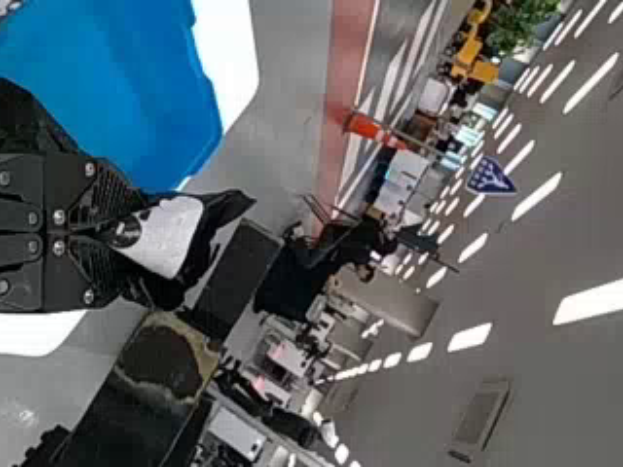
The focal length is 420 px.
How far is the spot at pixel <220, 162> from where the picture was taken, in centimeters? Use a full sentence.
The estimated depth of the spot at pixel <220, 162> from the camera is 263.8 centimeters.
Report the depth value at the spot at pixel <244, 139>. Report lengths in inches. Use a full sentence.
The camera sees the spot at pixel <244, 139> at a depth of 109.2 inches.
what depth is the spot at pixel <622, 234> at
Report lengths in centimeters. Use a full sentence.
The distance between the lens and the spot at pixel <622, 234> is 367.8 centimeters.
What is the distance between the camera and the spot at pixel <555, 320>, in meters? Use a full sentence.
The range from the camera to the spot at pixel <555, 320> is 3.842 meters.
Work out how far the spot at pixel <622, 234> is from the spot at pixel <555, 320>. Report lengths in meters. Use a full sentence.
The spot at pixel <622, 234> and the spot at pixel <555, 320> sit about 0.875 meters from each other.
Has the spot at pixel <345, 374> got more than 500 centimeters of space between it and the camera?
yes
